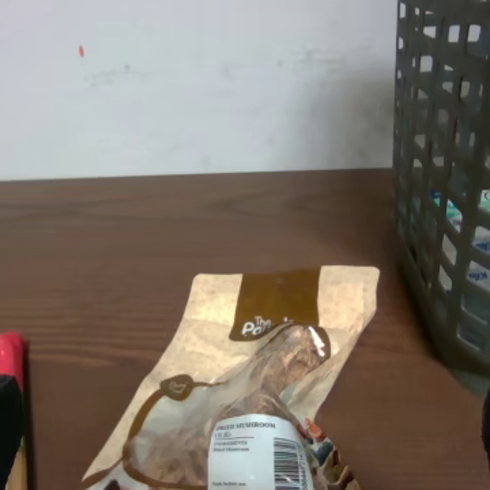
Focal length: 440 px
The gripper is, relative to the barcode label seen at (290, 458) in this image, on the left.
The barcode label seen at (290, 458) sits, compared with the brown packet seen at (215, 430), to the right in the photo.
